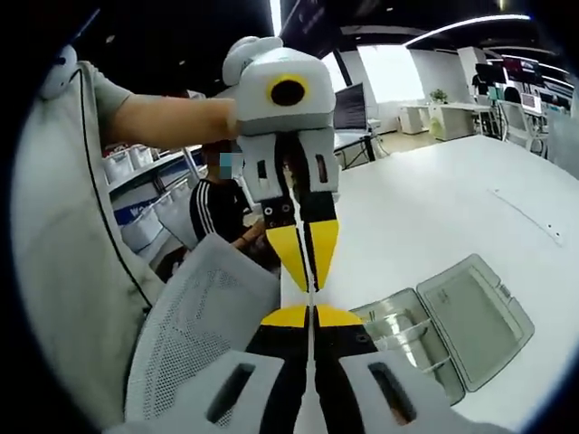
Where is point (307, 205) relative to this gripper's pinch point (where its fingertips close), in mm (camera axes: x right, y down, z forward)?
(-9, -66, 8)

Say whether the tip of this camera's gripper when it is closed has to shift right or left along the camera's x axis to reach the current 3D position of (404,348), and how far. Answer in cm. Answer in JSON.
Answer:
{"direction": "right", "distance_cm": 11.5}

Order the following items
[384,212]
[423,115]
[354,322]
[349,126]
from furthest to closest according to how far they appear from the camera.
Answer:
[423,115]
[349,126]
[384,212]
[354,322]

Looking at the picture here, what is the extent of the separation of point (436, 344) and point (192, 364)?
0.975ft

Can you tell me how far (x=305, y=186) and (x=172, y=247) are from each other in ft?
5.584

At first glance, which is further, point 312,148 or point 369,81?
point 369,81

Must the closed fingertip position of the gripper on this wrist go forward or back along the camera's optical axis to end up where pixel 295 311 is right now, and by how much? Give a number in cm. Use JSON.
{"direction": "back", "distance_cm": 3.3}

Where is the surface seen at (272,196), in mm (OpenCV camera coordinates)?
(-22, -17, 134)

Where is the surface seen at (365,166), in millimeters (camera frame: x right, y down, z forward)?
(254, -221, 741)

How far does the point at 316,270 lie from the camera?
12.4 centimetres

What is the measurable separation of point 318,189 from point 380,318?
0.672 ft

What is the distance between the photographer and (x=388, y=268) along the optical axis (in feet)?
0.971

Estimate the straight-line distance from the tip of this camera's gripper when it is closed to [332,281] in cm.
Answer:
20.1

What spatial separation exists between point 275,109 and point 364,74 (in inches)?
186.83

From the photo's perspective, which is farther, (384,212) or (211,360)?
(384,212)

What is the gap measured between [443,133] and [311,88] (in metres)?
4.070

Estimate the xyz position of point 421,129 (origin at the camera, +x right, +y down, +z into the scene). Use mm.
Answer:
(2803, -2164, 3560)

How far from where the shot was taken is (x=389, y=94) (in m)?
3.485

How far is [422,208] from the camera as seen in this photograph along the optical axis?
0.391 m

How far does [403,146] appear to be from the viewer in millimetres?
3025

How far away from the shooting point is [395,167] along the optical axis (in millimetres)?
635

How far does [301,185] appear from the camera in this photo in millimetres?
148

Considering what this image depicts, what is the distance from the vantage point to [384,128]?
399.1cm

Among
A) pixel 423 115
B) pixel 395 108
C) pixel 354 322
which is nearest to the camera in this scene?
pixel 354 322

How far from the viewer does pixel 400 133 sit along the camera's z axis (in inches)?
157.87

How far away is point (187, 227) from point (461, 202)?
116.5 cm

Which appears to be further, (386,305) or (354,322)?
(386,305)
